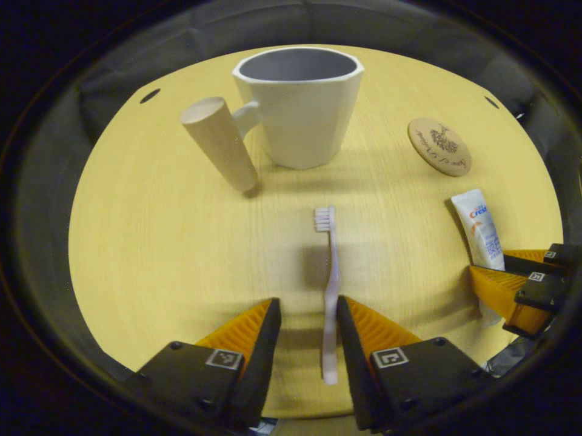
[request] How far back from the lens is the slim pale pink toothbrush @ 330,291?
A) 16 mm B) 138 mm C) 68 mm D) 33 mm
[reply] B) 138 mm
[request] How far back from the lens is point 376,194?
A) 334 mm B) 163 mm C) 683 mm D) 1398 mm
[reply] B) 163 mm
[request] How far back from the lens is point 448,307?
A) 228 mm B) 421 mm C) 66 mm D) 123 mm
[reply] D) 123 mm
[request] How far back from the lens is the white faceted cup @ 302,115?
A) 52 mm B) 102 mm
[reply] B) 102 mm
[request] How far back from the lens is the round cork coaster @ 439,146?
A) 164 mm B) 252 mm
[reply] A) 164 mm
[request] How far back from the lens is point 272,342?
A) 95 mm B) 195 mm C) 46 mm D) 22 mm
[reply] A) 95 mm
